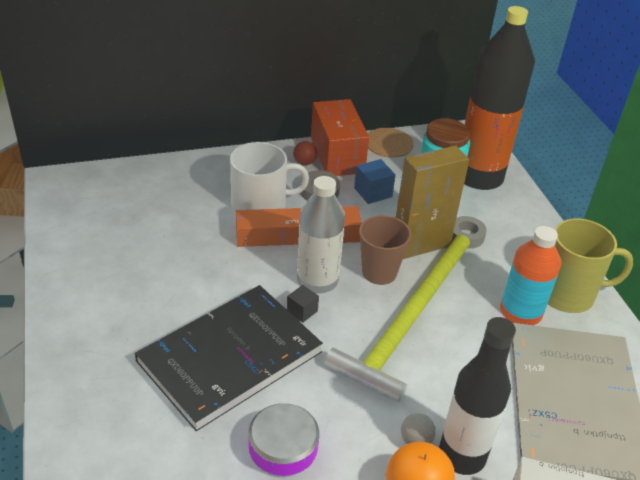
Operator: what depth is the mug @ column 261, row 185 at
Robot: The depth is 1.24 m.
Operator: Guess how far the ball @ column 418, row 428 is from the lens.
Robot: 0.95 m.
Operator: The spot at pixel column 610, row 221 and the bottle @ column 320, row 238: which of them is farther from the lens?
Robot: the spot at pixel column 610, row 221
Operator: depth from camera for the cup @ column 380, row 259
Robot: About 1.15 m.
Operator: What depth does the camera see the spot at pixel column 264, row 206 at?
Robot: The camera is 1.27 m from the spot at pixel column 264, row 206.
